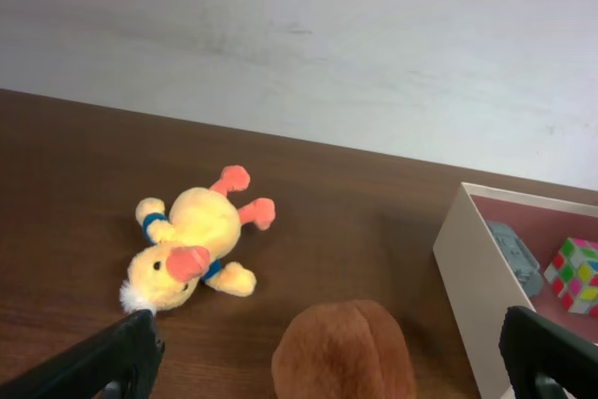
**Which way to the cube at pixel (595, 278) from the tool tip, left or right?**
right

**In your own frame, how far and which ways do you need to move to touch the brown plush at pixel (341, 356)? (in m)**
0.004 m to the right, 0.084 m down, 0.062 m forward

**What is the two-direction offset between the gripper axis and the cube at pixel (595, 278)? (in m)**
0.251 m to the right, 0.146 m down

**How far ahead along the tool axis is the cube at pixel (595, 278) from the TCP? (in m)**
0.204 m

